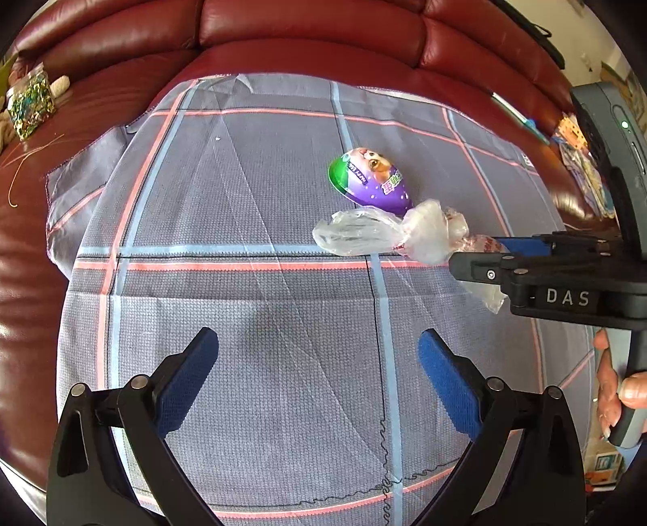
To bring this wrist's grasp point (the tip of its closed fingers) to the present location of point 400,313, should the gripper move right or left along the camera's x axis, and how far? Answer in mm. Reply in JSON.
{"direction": "right", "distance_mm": 51}

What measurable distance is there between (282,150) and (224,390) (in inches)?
6.87

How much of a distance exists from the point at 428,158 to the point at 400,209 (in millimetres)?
97

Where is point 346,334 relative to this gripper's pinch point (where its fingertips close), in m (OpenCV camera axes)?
(0.017, 0.005, 0.004)

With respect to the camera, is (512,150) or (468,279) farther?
(512,150)

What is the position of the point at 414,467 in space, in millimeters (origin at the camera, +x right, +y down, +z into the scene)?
(60, 124, 104)

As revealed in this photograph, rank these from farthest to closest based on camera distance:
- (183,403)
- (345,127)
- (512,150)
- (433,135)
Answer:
(512,150) → (433,135) → (345,127) → (183,403)

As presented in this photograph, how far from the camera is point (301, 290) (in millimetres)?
140

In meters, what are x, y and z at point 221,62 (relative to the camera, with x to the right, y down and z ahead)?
(-0.198, -0.418, 0.363)

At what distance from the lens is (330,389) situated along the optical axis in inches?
4.75

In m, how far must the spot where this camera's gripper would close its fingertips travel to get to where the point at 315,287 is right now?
0.024

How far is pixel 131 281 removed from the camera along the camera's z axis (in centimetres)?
12.2

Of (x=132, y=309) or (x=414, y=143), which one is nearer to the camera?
(x=132, y=309)

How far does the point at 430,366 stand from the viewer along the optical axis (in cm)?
9.4

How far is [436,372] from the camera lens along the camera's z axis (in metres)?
0.088

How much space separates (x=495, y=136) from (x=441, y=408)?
408 millimetres

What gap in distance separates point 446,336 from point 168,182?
8.84 inches

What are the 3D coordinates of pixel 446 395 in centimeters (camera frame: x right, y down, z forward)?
(5.0, 5.0, 7.6)

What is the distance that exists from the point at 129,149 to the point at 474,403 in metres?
0.286

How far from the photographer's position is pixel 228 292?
13.2 cm

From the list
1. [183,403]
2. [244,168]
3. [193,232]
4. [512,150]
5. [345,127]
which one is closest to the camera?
[183,403]

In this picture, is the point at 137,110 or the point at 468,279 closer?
the point at 468,279

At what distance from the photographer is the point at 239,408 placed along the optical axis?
0.108m

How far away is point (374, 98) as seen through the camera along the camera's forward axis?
0.248 m

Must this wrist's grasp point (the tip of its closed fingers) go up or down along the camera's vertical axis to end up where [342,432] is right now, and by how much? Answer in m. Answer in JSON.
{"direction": "down", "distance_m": 0.056}

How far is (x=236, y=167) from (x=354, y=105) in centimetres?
16.0

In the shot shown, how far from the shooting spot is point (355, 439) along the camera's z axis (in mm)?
110
